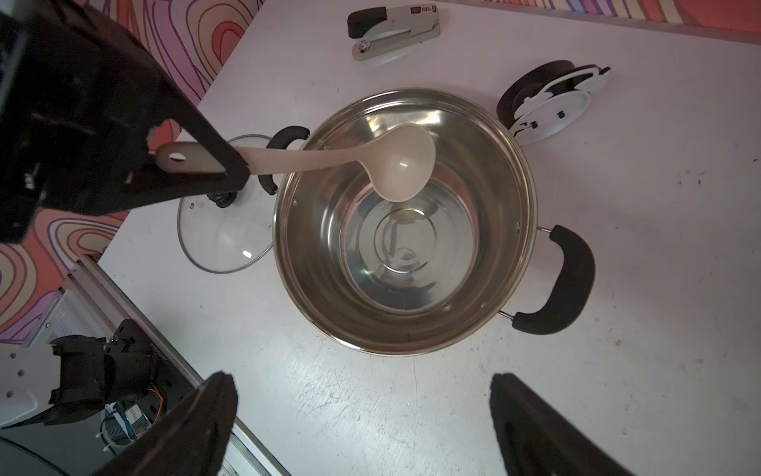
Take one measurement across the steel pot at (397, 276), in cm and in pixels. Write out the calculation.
True size: about 26.0 cm
Opposite edges: (273, 242), (535, 202)
Apparent size = sqrt((535 - 273)^2 + (242 - 202)^2) = 265 px
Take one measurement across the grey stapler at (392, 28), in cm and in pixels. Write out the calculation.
True size: about 14.6 cm
Opposite edges: (350, 37), (438, 19)
Apparent size = sqrt((438 - 350)^2 + (37 - 19)^2) = 90 px
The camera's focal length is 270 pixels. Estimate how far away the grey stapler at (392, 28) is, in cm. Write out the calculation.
Depth = focal length * true size / apparent size = 270 * 14.6 / 90 = 43.8 cm
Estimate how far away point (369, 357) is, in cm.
34.7
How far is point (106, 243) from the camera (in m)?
0.59
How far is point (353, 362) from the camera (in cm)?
35.2
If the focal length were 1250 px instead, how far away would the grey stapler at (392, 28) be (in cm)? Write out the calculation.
Depth = focal length * true size / apparent size = 1250 * 14.6 / 90 = 202.8 cm
